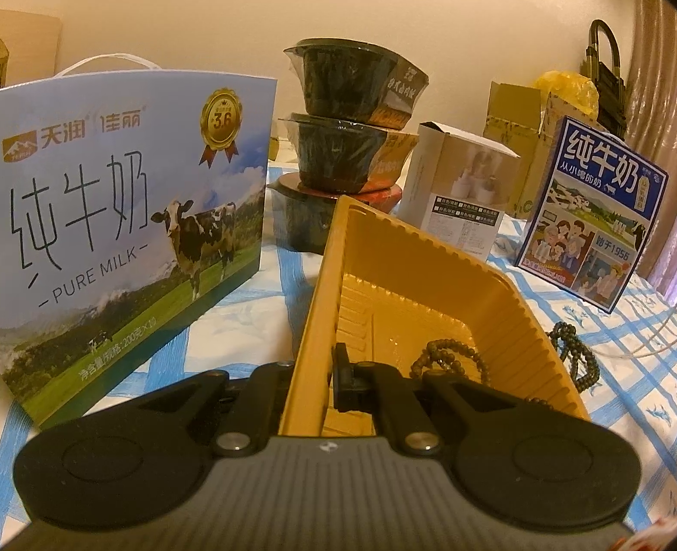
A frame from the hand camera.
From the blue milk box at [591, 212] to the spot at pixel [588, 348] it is 0.232 meters.
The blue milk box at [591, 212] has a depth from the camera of 0.402 meters.
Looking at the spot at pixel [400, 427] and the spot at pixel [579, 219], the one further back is the spot at pixel [579, 219].
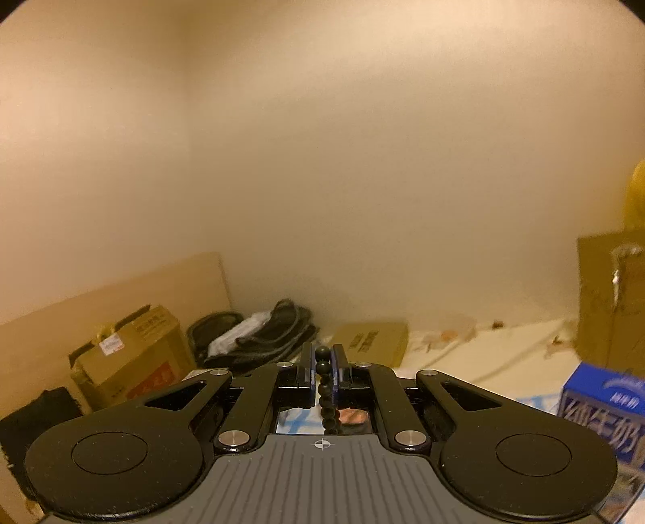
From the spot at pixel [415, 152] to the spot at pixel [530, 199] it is 0.502 meters.
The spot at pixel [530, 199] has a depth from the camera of 0.942 meters.
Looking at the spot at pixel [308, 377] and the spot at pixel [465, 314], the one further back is the spot at pixel [465, 314].
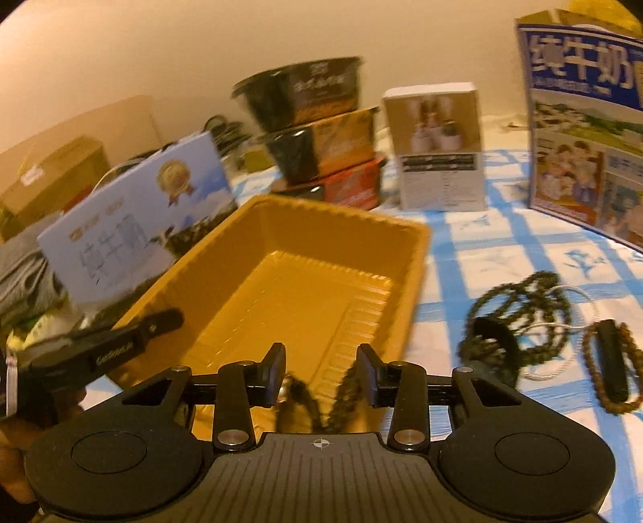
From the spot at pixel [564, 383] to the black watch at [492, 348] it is 0.072 meters.
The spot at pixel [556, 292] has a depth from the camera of 0.231 meters.
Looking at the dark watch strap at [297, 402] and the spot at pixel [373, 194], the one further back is the spot at pixel [373, 194].
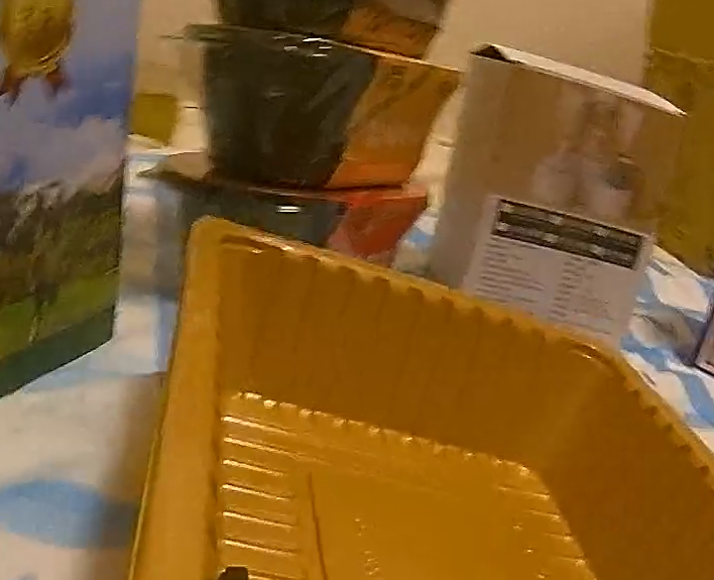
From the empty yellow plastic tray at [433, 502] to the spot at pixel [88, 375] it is 0.169 meters.
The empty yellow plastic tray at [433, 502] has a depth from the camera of 0.300 meters.
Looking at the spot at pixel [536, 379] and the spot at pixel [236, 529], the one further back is the spot at pixel [536, 379].
